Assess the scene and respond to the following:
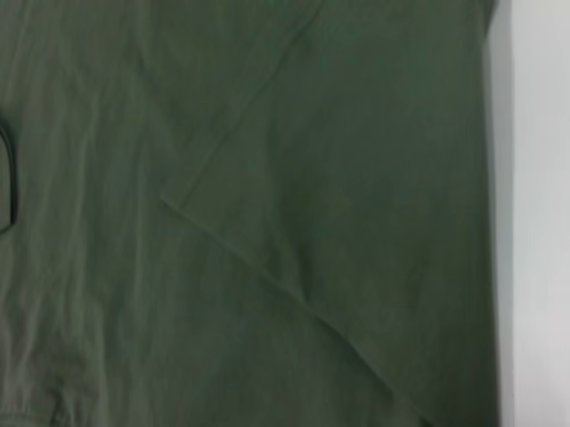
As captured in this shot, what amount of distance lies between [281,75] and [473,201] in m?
0.125

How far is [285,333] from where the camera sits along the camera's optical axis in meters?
0.248

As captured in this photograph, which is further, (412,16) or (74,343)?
(74,343)

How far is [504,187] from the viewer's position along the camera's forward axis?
0.215 metres

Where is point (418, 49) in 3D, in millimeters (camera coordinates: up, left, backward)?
(76, -58, -248)

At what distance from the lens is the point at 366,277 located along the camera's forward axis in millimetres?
233

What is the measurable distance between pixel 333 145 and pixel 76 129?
201 millimetres

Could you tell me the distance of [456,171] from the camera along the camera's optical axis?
226 mm

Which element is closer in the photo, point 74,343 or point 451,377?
point 451,377

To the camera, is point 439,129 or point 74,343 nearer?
point 439,129

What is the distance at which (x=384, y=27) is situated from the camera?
261 millimetres

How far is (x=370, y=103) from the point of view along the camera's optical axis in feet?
0.835

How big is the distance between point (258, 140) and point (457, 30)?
109mm

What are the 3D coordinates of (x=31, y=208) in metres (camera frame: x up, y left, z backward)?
(0.004, 0.176, -0.370)

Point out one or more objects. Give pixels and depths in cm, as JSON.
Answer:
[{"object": "shirt", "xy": [266, 222], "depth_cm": 26.7}]

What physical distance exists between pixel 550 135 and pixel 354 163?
0.267 feet

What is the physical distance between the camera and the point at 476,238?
215mm

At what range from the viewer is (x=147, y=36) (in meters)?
0.358
